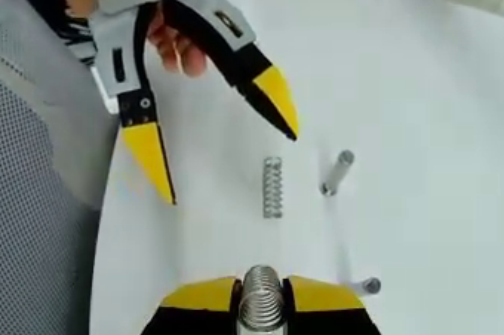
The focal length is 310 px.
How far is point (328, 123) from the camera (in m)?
0.31
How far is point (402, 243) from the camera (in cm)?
24.2
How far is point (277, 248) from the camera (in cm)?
24.1
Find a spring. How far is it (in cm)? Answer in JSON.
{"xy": [273, 191], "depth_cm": 26.4}
